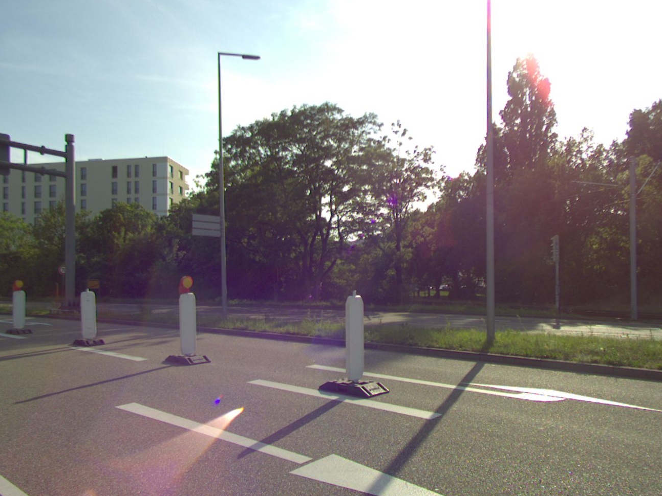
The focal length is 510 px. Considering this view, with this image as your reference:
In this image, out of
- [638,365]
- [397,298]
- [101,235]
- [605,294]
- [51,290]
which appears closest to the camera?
[638,365]

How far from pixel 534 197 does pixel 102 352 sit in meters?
34.1

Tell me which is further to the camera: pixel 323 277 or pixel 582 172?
pixel 582 172

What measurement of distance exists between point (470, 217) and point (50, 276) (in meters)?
37.8

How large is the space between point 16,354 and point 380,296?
20.5 meters

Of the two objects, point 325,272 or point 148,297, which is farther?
point 148,297

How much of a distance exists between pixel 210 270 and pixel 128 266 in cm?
866

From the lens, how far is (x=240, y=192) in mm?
27656

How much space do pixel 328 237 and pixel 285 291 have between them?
27.6ft

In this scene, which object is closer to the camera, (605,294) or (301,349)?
(301,349)

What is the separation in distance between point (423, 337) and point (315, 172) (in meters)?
20.6

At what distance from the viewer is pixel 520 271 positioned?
36.7 metres

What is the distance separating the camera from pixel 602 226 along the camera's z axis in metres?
39.4

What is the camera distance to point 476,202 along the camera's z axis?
43.7m

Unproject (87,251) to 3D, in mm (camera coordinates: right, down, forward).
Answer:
(-23536, 367, 48928)

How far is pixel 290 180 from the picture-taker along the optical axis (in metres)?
32.6

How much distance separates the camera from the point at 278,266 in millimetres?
32002

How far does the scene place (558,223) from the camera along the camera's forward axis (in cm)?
3334

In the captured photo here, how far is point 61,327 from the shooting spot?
1665 cm

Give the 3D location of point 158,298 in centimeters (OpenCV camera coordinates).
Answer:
(-1402, 406, 4132)

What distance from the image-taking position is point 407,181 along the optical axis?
27528 millimetres

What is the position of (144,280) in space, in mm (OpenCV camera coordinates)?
(-14721, 2545, 39991)

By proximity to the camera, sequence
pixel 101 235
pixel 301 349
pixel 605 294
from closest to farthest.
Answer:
pixel 301 349
pixel 605 294
pixel 101 235
